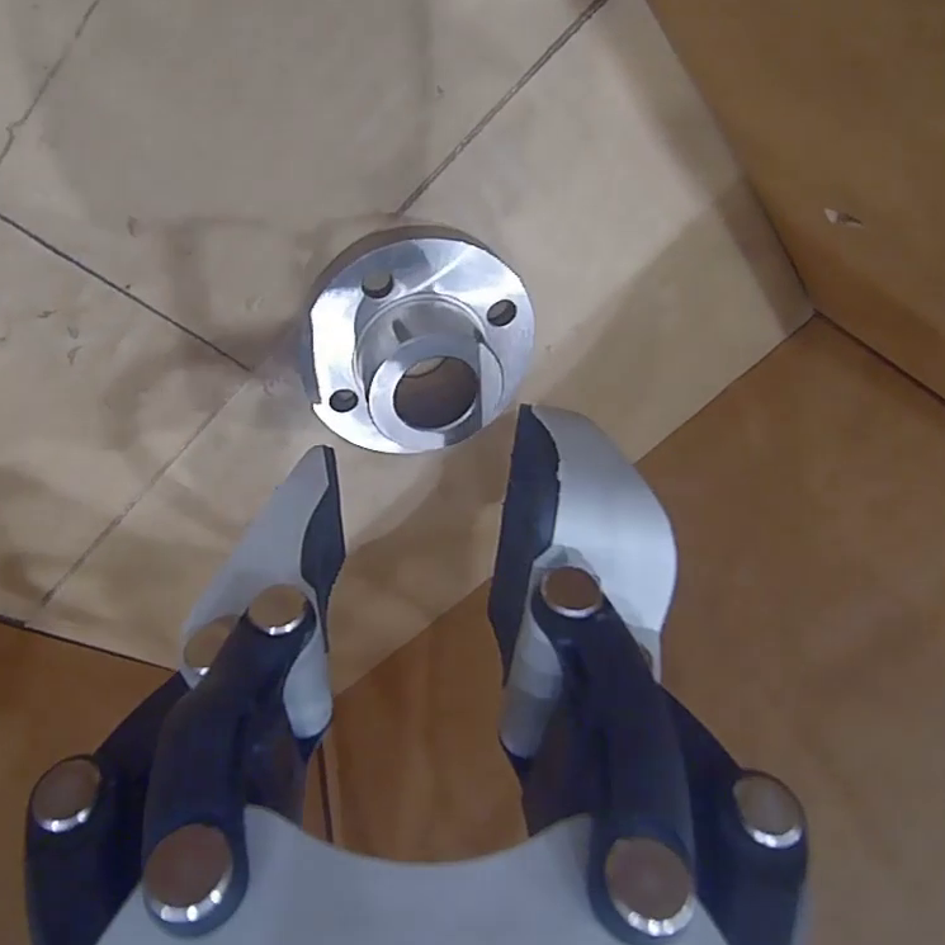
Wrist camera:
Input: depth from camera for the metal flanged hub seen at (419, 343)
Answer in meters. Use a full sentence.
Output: The camera is separated from the metal flanged hub seen at (419, 343) by 0.132 meters.
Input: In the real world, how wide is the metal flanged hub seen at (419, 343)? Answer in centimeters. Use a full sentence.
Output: To grasp the metal flanged hub seen at (419, 343), the gripper must open about 5.3 centimeters.
